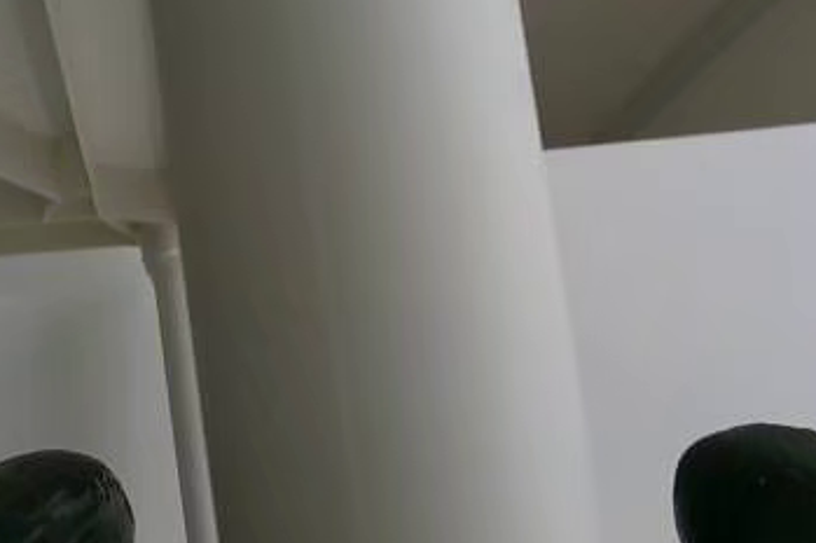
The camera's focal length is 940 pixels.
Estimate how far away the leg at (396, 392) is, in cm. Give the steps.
Physical size ≈ 3.3 cm
Edge pixels: (207, 419), (573, 368)
Apparent size = sqrt((573 - 207)^2 + (419 - 368)^2) = 370 px
Distance = focal length * physical size / apparent size = 940 * 3.3 / 370 = 8.4 cm
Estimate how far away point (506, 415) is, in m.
0.078
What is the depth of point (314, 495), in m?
0.078
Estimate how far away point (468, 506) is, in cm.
7.6
